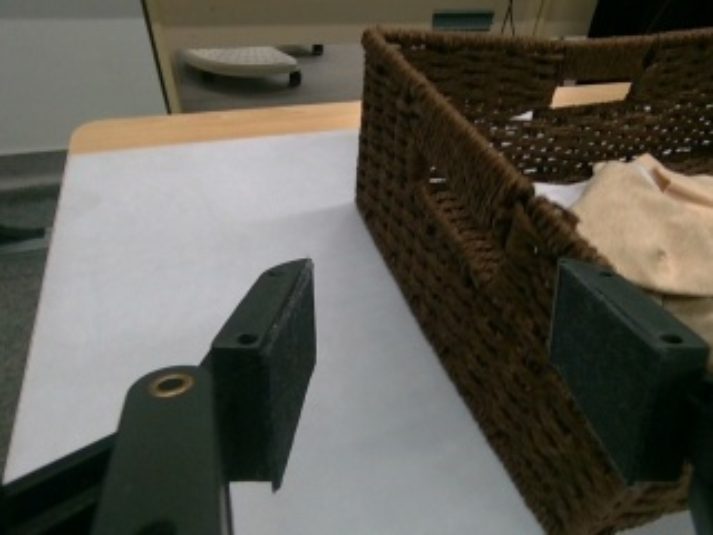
d(pixel (270, 464), the peach cloths near (678, 237)) - 0.28 meters
d(pixel (522, 442), pixel (600, 411)) - 0.13 meters
d(pixel (471, 308), pixel (132, 70)) - 1.37 meters
d(pixel (25, 203), pixel (286, 119)) - 1.14 meters
estimated depth of the peach cloths near (678, 237) - 0.27 meters
depth at pixel (132, 70) - 1.30 meters
camera range gap pixel (522, 442) over pixel (270, 464) - 0.12 meters
